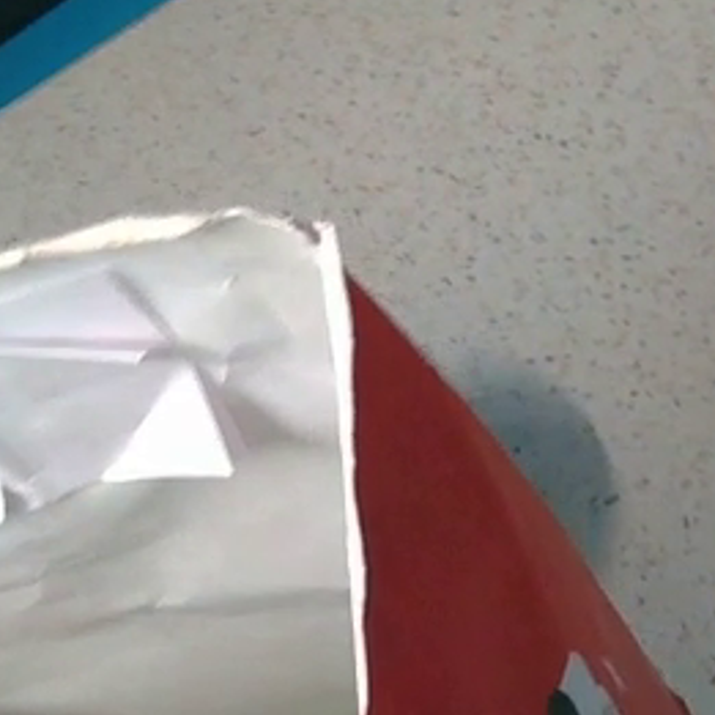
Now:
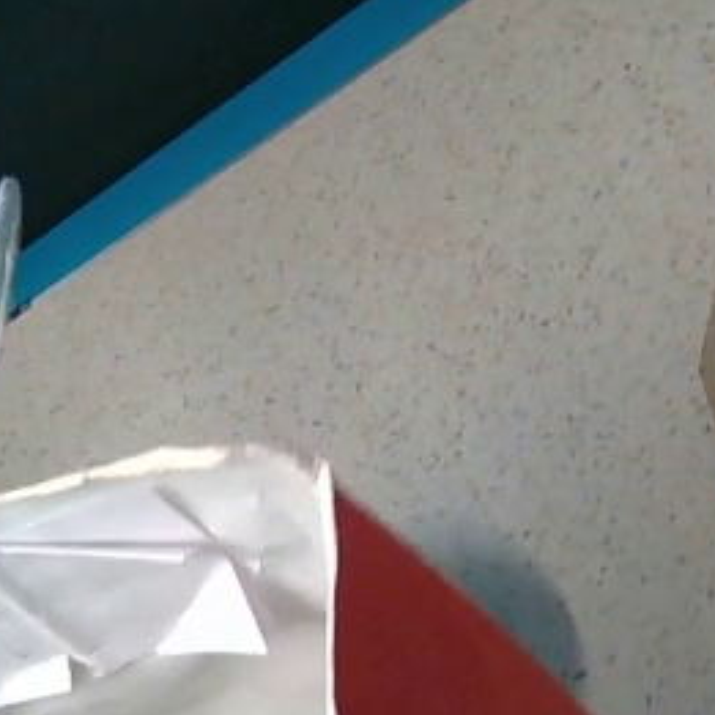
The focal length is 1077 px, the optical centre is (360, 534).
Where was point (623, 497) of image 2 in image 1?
[653, 320]
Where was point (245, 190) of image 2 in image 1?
[219, 5]
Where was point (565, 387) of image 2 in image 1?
[587, 209]
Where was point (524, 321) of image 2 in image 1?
[540, 142]
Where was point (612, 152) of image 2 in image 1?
out of view
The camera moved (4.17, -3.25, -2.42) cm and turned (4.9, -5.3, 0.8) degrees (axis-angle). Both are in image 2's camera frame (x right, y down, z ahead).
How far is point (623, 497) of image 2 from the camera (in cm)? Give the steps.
Match in image 1: (653, 320)
Lens distortion: small
Without the rotation = (653, 320) rotated by (-4.9, 5.3, -0.8) degrees = (756, 405)
Disparity in x = 756 − 623 = 133 px
Pixels from centre = 756 − 360 = 396 px
Depth = (focal length × move right − pixels from centre × move ahead) / disparity = (1077 × 4.17 − 396 × (-2.42)) / 133 = (4491.09 − (-958.32)) / 133 = 5449.41 / 133 = 41.0 cm
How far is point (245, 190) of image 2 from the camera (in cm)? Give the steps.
Match in image 1: (219, 5)
Lens distortion: small
Without the rotation = (219, 5) rotated by (-4.9, 5.3, -0.8) degrees = (316, 120)
Disparity in x = 316 − 245 = 71 px
Pixels from centre = 316 − 360 = -44 px
Depth = (focal length × move right − pixels from centre × move ahead) / disparity = (1077 × 4.17 − (-44) × (-2.42)) / 71 = (4491.09 − 106.48) / 71 = 4384.61 / 71 = 61.8 cm
